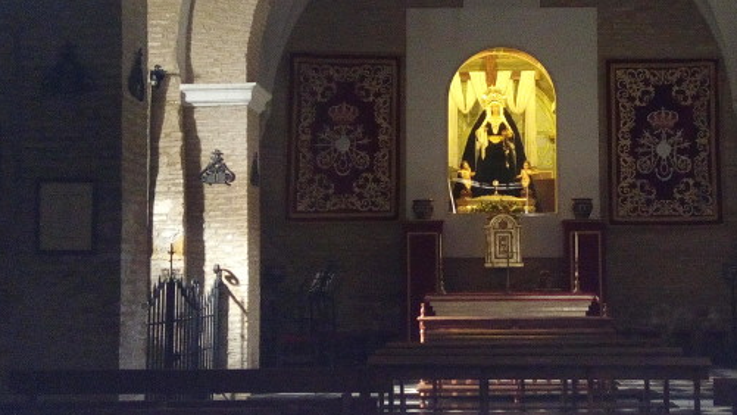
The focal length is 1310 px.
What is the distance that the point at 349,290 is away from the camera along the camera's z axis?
18.2m

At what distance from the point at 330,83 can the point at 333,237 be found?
2176 mm

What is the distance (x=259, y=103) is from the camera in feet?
47.5

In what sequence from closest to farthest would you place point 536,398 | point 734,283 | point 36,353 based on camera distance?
point 36,353 < point 536,398 < point 734,283

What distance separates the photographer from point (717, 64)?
716 inches

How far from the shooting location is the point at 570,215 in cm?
1831

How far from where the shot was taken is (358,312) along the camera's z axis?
18216mm

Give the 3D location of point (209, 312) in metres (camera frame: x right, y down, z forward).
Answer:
(-1.57, 1.05, 13.17)

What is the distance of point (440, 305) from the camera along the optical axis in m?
15.4

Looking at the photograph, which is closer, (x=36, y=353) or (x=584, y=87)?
(x=36, y=353)

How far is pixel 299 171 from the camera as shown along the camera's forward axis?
18.3 m

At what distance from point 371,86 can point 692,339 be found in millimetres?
5671

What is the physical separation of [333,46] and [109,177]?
10.2 metres

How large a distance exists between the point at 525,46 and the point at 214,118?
597 cm

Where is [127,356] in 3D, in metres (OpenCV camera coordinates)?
(-1.57, 0.97, 8.67)

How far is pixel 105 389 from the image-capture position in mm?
7358

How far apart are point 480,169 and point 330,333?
3.19 meters

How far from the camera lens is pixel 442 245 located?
18.2m

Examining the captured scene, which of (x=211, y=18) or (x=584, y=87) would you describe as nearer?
(x=211, y=18)

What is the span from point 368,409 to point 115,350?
6.94 feet

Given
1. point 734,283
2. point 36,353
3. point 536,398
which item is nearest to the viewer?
point 36,353

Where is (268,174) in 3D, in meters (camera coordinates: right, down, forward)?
(-1.39, -0.46, 18.38)

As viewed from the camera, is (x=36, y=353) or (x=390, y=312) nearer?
(x=36, y=353)
